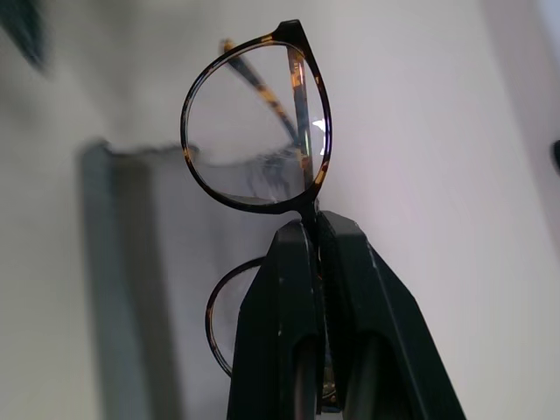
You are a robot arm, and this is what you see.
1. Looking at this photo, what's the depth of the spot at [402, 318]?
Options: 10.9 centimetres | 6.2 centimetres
6.2 centimetres
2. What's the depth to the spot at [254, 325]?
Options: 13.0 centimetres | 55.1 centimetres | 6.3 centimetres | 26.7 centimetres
6.3 centimetres
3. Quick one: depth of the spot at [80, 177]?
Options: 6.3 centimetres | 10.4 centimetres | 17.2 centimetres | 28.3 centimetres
17.2 centimetres
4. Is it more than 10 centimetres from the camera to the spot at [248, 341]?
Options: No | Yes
No
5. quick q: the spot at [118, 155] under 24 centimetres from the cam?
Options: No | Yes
Yes
